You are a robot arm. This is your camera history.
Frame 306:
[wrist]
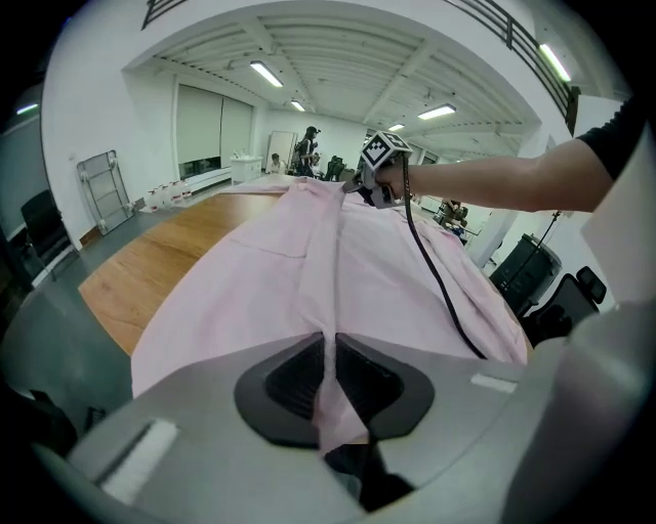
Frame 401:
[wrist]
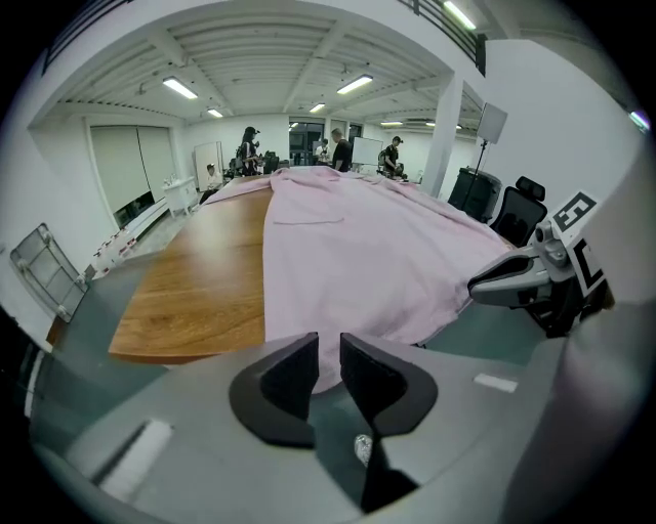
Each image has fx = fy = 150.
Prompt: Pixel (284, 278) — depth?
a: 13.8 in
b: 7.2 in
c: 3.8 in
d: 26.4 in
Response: b

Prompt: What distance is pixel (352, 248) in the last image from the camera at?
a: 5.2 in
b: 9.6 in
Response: b

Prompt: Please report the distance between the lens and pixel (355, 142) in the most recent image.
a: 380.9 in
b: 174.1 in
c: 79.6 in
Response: b

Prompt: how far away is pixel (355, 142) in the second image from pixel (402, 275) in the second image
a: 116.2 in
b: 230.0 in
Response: b

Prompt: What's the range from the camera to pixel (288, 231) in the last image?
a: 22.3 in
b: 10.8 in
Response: b

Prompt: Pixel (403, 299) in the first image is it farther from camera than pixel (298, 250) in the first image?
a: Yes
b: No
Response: b

